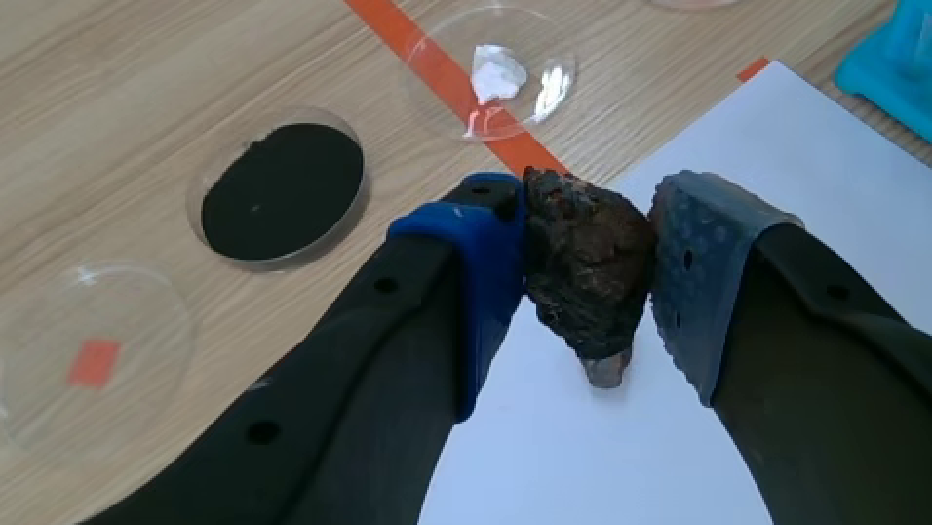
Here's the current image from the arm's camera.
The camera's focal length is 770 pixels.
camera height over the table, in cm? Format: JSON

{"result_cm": 29.8}

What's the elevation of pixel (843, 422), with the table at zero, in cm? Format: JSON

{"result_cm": 20.2}

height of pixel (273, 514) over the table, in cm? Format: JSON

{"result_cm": 23.0}

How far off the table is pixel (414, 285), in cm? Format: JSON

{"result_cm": 20.8}

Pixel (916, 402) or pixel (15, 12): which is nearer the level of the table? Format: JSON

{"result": "pixel (15, 12)"}

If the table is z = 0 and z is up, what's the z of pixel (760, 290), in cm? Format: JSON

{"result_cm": 19.6}

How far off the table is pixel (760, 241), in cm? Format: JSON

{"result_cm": 19.8}

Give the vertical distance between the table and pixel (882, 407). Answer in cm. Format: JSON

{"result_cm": 20.9}

